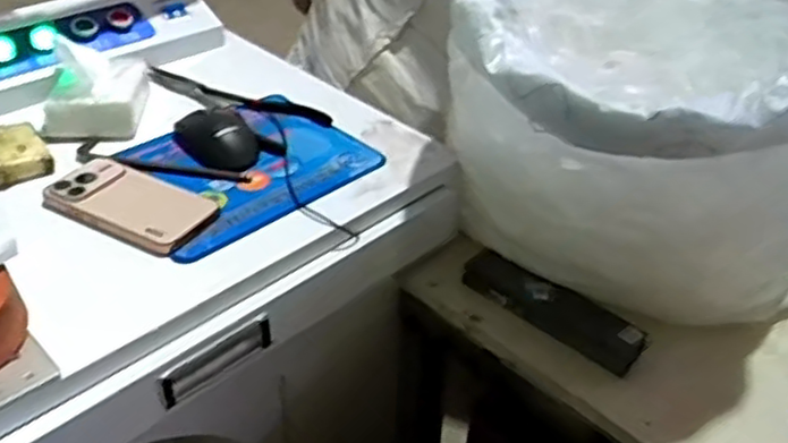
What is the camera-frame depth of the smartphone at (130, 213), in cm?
71.9
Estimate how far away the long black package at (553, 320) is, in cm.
79.8
